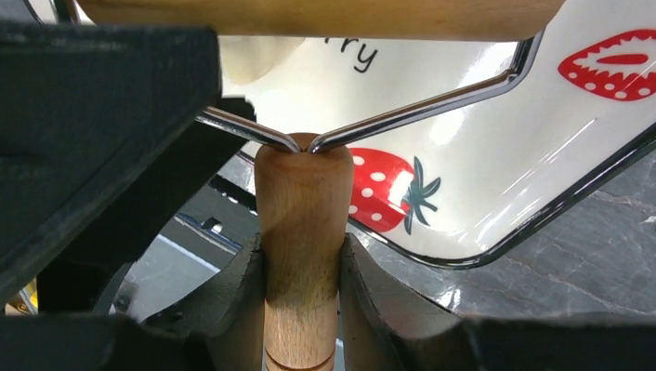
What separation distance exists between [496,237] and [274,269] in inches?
6.77

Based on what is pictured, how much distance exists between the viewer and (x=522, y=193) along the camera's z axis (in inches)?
8.83

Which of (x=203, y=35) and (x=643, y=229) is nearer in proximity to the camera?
(x=203, y=35)

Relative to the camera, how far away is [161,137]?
0.230ft

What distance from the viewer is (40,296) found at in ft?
0.442

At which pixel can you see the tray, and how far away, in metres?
(492, 127), 0.211 metres

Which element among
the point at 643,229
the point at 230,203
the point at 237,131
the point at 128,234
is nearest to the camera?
the point at 237,131

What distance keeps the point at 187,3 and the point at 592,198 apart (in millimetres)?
225

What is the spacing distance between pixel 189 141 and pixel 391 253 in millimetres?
203

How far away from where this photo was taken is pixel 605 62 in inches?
6.88

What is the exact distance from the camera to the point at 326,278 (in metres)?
0.127

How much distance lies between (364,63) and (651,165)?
147 mm

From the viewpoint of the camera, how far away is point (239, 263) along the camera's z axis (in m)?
0.108

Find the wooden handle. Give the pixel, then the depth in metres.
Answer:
[302, 202], 0.109 metres

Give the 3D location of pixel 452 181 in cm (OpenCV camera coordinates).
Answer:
(7.3, -0.2, 24.1)

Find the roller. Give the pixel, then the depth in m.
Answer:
(316, 3), 0.077 m

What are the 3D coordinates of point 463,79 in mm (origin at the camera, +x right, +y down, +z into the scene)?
(66, -52, 202)

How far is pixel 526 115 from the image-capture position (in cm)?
20.1

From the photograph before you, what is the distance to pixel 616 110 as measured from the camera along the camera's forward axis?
7.24 inches

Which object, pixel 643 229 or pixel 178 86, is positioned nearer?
pixel 178 86
